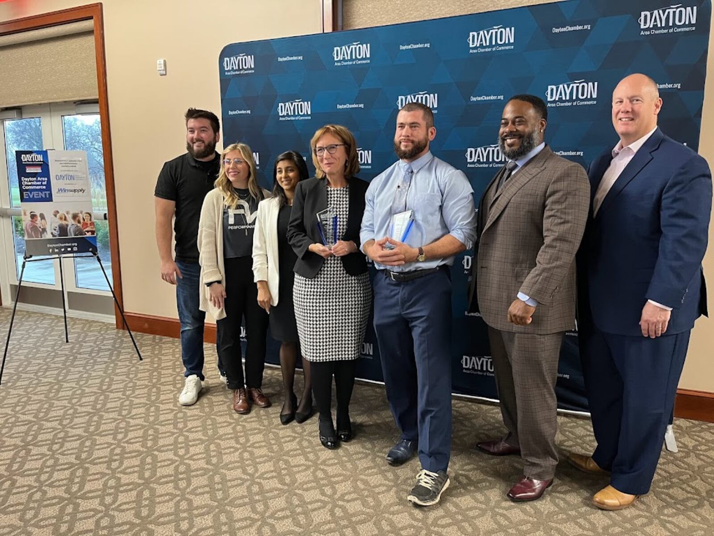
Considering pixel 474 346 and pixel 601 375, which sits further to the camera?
pixel 474 346

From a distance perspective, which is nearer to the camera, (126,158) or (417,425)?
(417,425)

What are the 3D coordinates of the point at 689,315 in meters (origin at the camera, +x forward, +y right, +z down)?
(2.04, 1.28, 0.18)

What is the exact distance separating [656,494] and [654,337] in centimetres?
77

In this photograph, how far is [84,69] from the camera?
4512 mm

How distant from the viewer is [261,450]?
2.66 metres

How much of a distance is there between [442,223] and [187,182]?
66.8 inches

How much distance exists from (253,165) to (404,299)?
1.29 metres

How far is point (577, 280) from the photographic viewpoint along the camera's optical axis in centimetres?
228

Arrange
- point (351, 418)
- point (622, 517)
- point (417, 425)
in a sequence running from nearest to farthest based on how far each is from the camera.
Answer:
point (622, 517)
point (417, 425)
point (351, 418)

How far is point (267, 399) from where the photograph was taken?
10.6 feet

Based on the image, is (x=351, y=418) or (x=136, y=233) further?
(x=136, y=233)

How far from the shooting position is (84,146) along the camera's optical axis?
15.9ft

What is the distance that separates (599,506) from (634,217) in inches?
46.2

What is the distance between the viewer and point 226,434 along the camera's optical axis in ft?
9.33

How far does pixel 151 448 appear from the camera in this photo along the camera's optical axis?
2.70 meters

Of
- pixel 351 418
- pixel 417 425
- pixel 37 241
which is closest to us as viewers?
pixel 417 425

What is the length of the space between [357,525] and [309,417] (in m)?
0.98

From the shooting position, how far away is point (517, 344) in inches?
85.0

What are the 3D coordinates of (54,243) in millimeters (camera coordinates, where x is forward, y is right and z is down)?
(3912, -2226, -182)

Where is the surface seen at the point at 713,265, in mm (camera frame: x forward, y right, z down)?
(2801, 1878, -11)

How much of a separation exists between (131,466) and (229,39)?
2891mm

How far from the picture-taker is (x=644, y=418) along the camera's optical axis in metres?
2.08
